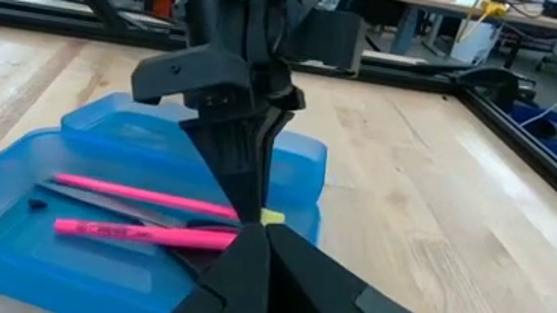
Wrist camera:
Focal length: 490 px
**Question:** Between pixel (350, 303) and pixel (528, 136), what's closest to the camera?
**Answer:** Closer: pixel (350, 303)

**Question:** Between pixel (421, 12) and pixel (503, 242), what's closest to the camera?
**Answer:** Closer: pixel (503, 242)

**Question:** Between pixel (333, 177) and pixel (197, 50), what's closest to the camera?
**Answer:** Closer: pixel (197, 50)

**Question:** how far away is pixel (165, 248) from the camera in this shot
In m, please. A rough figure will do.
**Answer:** Its depth is about 0.31 meters.

